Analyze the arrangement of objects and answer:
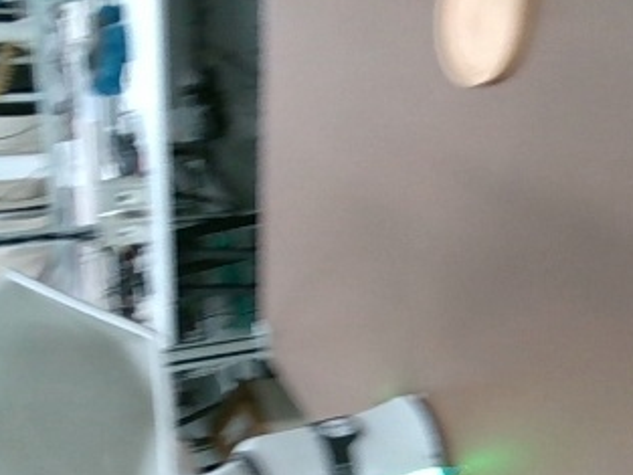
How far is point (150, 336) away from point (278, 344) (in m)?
1.333

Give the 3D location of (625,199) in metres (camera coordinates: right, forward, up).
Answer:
(0.261, 0.655, 0.032)

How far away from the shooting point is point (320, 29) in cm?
124.4

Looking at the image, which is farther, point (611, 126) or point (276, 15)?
point (276, 15)

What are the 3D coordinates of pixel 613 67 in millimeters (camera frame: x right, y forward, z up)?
(248, 657, 141)

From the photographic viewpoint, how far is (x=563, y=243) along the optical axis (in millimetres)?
738

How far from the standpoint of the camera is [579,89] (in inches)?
27.54

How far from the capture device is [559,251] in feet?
2.446

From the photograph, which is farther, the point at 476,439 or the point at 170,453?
the point at 476,439

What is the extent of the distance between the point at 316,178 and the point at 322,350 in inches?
11.99

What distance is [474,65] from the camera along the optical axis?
834mm

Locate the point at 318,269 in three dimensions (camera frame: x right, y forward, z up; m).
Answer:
(0.005, 1.365, -0.058)

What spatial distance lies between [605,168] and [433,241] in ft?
1.055

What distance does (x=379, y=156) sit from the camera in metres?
1.093

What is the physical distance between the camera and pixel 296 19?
1.345 metres

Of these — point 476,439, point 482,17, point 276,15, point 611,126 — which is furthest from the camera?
point 276,15

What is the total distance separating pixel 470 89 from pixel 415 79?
129mm

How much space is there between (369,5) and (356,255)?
0.364 metres

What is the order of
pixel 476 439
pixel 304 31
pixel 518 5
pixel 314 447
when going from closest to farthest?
1. pixel 518 5
2. pixel 476 439
3. pixel 314 447
4. pixel 304 31

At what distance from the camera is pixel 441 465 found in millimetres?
995

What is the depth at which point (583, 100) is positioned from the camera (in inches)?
27.35

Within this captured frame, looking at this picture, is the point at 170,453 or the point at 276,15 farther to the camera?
the point at 276,15

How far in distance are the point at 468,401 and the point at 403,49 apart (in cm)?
44.5
